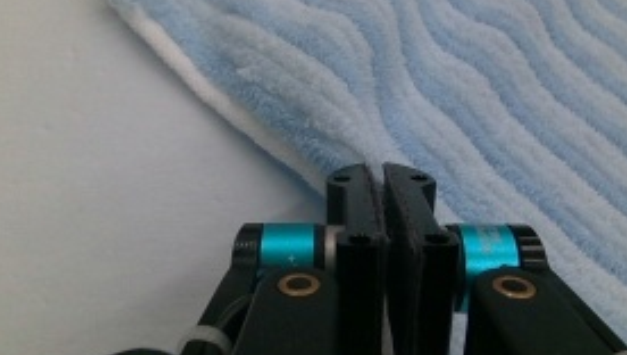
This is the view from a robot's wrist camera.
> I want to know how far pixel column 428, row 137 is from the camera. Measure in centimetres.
13.8 centimetres
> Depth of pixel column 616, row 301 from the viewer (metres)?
0.117 metres
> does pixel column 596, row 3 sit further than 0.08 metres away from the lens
yes
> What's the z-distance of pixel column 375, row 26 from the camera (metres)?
0.159 metres
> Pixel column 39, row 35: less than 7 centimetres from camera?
no
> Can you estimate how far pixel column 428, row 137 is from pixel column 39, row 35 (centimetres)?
11.3 centimetres
